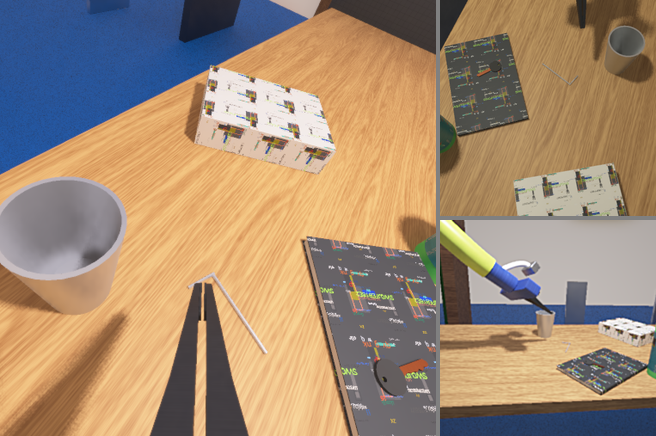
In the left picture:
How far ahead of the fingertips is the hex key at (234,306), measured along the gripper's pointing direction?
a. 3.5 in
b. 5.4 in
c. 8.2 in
a
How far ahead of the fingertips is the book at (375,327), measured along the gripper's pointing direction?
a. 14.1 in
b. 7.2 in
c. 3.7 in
c
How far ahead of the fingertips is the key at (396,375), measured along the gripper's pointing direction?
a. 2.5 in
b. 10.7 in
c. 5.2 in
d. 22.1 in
a
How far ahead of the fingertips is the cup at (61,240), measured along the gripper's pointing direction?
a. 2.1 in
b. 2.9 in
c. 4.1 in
b
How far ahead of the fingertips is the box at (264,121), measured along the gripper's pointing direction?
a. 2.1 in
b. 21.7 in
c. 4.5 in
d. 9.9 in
d
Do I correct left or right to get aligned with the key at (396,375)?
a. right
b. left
a
